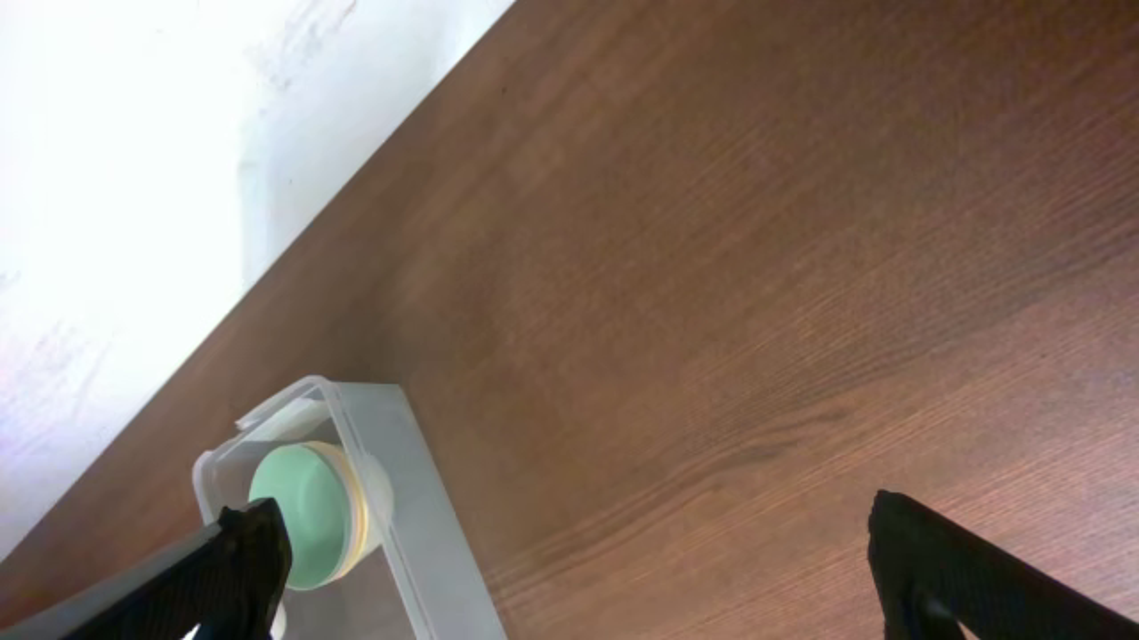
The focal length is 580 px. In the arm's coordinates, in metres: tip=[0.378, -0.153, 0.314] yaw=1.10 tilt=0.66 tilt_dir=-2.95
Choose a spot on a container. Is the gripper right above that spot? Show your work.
Container: pixel (410, 594)
Where the gripper would land: (775, 405)
Offset right in the picture ≈ -0.237 m
Offset up in the picture ≈ -0.138 m
Picture right, in the arm's axes = (cos(yaw), sin(yaw)) = (cos(1.10), sin(1.10)) = (0.454, 0.891)
Picture up, in the arm's axes = (-sin(yaw), cos(yaw)) = (-0.891, 0.454)
Move = offset right · picture right + offset up · picture up = -0.237 · (0.454, 0.891) + (-0.138) · (-0.891, 0.454) = (0.015, -0.274) m
Goal = tip + move = (0.378, -0.153) + (0.015, -0.274) = (0.393, -0.427) m
Length of the move = √(0.015² + (-0.274)²) = 0.274 m
Lined up (within 0.02 m)? 0.274 ≥ 0.02, so no
